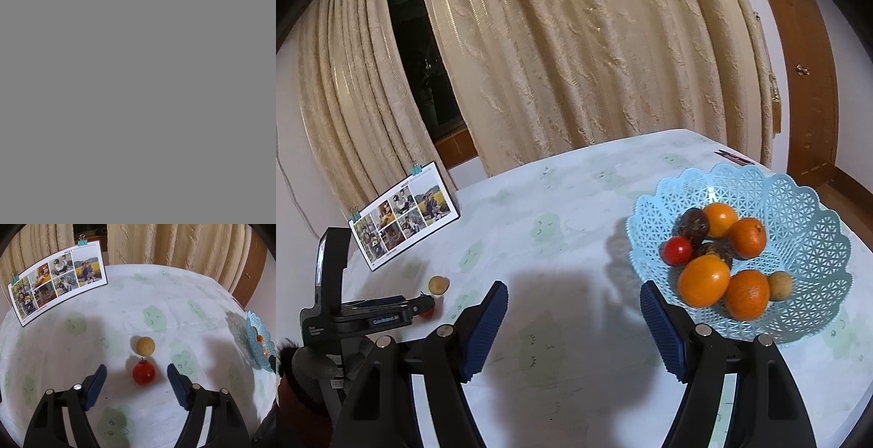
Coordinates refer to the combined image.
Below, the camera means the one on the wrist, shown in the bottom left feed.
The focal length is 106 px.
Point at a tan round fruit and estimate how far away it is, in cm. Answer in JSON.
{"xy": [145, 346], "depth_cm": 13.5}
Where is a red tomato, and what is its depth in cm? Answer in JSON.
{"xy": [144, 374], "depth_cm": 11.3}
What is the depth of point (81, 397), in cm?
6.3
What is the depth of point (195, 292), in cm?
28.2
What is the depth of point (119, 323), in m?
0.183
